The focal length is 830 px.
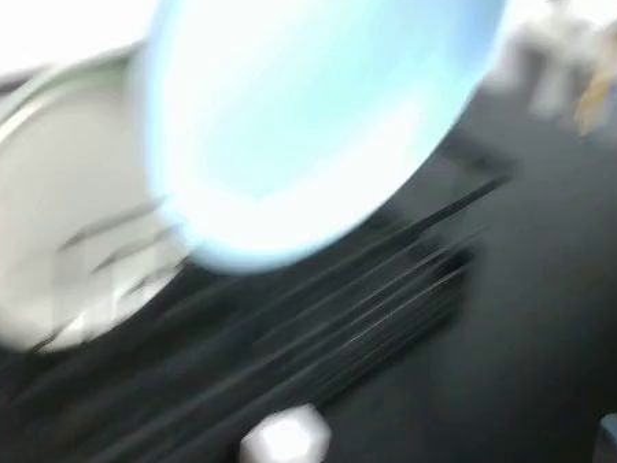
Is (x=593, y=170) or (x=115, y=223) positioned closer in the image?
(x=115, y=223)

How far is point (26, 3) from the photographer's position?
60.8 centimetres

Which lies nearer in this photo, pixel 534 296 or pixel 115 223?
pixel 115 223

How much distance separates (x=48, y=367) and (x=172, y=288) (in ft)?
0.361

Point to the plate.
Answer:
(313, 92)

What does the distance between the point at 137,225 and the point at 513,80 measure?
2.614 ft

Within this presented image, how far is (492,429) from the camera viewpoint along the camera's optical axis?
564mm

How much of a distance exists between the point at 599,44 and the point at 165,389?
877 millimetres

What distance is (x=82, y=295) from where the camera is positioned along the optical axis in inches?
21.51

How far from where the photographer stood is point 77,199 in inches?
20.34

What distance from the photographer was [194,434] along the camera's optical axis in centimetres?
50.8

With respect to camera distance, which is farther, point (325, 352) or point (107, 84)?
point (325, 352)

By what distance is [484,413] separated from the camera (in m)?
0.576

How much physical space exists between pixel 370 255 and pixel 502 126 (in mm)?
317

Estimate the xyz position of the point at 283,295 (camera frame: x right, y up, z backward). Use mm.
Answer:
(-19, -49, -630)

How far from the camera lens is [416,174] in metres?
0.814

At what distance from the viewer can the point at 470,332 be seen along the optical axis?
0.640 meters

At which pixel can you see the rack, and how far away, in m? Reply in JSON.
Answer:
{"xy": [258, 365], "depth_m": 0.566}

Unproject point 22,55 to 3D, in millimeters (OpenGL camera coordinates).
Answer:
(-210, 129, -627)
